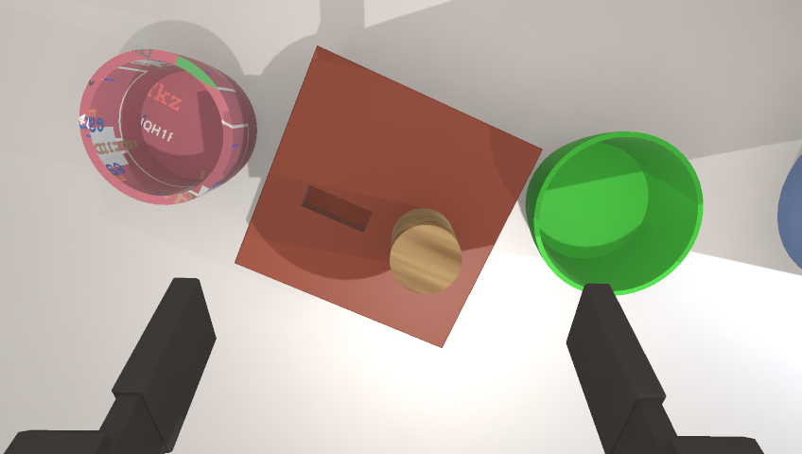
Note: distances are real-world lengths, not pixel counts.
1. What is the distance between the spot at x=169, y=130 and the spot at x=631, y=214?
8.3 inches.
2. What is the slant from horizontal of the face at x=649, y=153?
82 deg.
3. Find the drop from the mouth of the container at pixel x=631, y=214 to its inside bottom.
1.2 inches.
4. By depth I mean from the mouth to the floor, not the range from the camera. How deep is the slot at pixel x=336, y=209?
0.3 inches.
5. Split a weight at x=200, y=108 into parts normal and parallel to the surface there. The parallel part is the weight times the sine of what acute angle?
0 deg.
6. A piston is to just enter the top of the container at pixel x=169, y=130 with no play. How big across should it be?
2.0 inches.
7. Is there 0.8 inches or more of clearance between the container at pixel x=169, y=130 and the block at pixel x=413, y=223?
No.
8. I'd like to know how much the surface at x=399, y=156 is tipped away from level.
0 deg.
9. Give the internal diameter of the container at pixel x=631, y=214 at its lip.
2.5 inches.
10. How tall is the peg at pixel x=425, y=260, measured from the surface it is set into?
1.1 inches.
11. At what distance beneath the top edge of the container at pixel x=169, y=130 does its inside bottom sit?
1.3 inches.
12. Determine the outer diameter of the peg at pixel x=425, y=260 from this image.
1.0 inches.
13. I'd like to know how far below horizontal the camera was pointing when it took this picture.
76 deg.
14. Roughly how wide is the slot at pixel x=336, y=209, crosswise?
0.4 inches.
